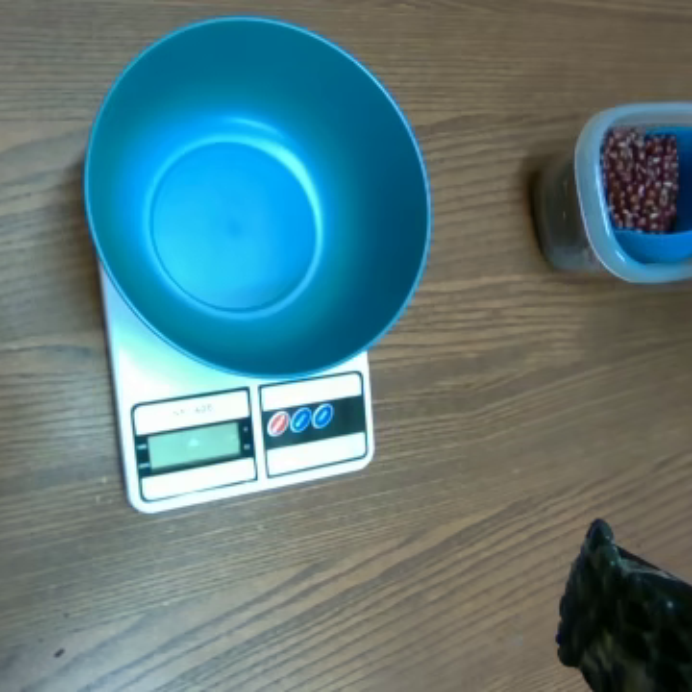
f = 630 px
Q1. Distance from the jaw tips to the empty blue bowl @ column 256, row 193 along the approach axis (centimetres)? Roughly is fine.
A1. Approximately 28 cm.

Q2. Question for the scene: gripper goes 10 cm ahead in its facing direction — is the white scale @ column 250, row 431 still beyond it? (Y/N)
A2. Y

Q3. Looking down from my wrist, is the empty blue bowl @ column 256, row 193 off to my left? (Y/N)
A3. Y

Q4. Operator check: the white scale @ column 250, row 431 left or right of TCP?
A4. Left for the white scale @ column 250, row 431.

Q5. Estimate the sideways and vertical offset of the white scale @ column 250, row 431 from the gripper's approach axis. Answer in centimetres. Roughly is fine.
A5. Go 2 cm to the left and 13 cm down.

